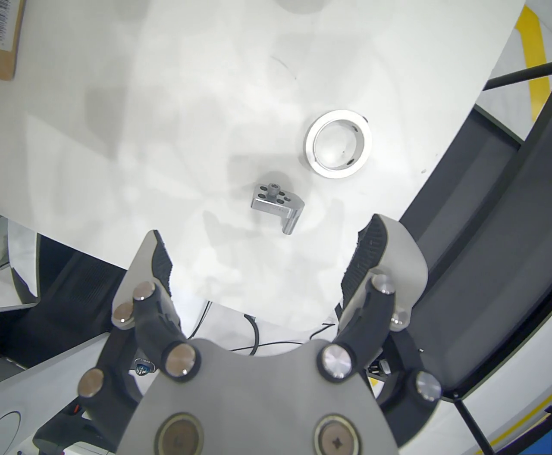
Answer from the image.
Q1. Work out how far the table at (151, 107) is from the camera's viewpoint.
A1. roughly 16.0 centimeters

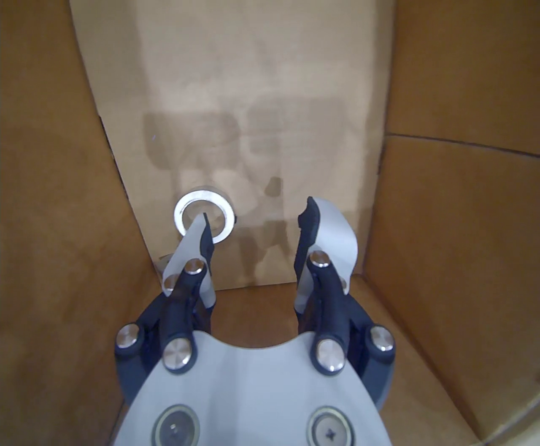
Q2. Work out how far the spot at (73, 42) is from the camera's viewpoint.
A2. roughly 11.7 centimeters

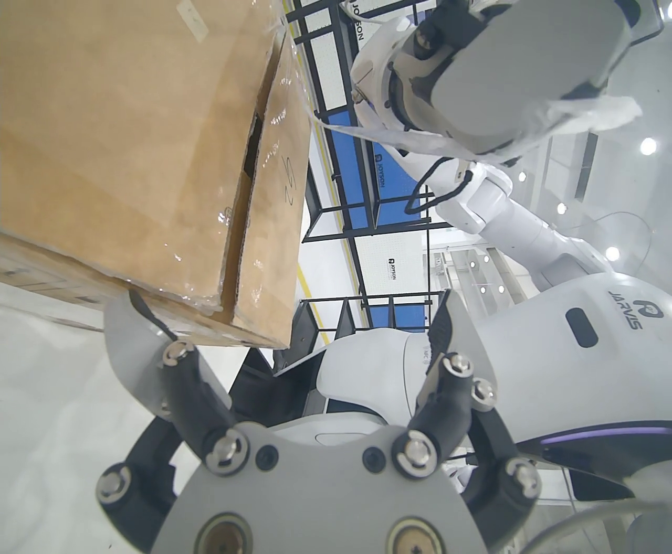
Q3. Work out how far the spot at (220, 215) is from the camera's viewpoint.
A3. roughly 14.5 centimeters

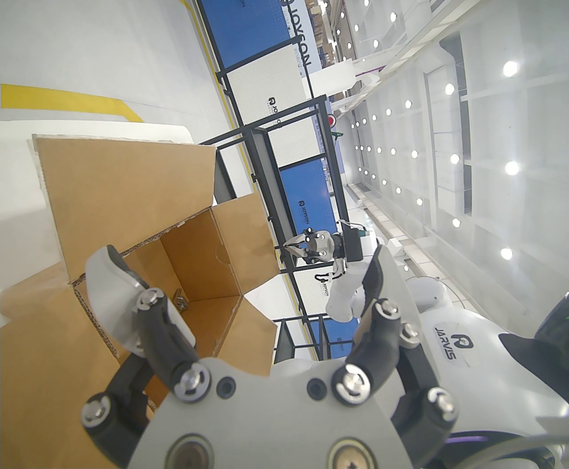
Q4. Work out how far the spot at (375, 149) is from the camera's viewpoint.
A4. roughly 598.8 centimeters

